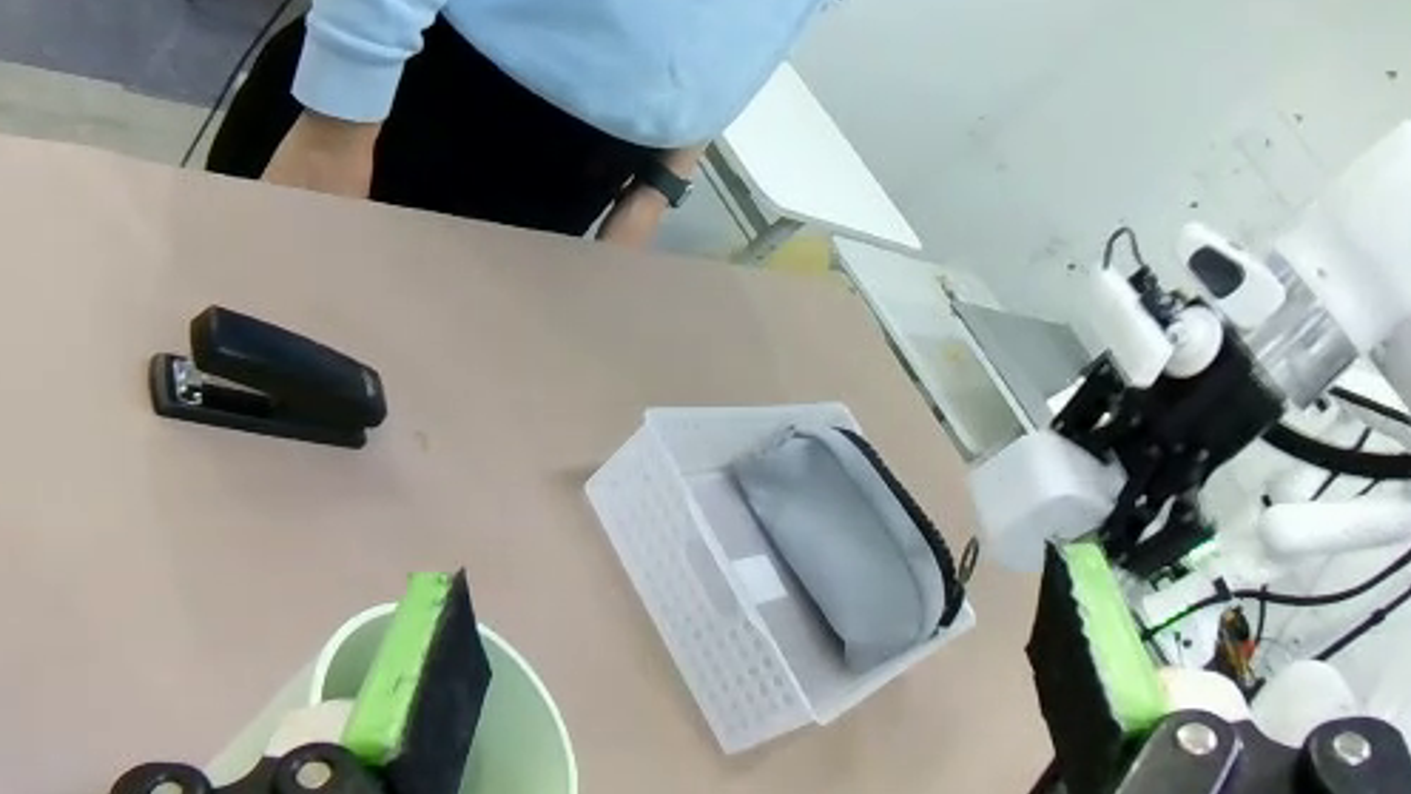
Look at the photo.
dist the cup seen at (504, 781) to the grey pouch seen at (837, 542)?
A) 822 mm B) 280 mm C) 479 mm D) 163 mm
C) 479 mm
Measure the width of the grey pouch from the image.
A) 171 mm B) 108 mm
B) 108 mm
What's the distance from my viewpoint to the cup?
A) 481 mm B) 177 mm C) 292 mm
C) 292 mm
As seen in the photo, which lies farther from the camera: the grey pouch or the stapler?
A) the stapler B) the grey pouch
B) the grey pouch
